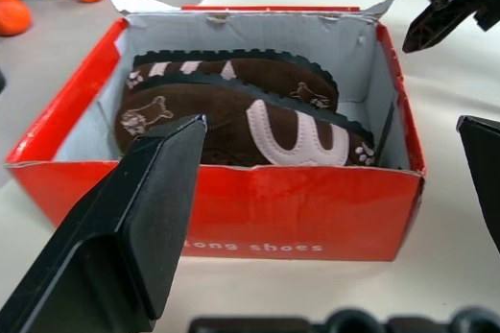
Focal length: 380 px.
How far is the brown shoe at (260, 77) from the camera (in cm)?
25.7
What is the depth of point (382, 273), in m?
0.22
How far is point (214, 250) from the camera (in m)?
0.22
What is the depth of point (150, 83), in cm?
22.5
